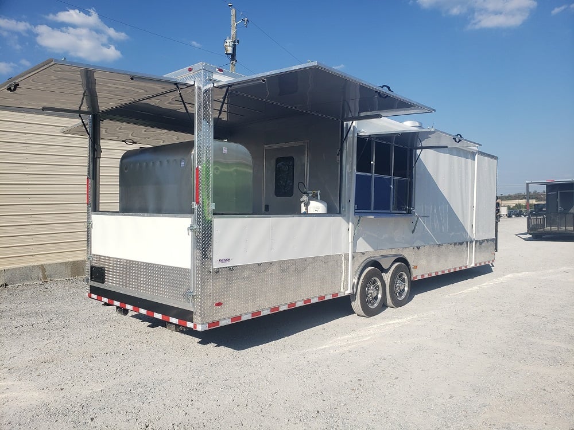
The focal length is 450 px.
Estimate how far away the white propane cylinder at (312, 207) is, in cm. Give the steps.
Opposite edges: (300, 206), (327, 206)
Actual size ≈ 36.7 cm
Size in the image = 327 − 300 = 27 px
Depth = focal length × actual size ÷ size in the image = 450 × 36.7 ÷ 27 = 611.7 cm
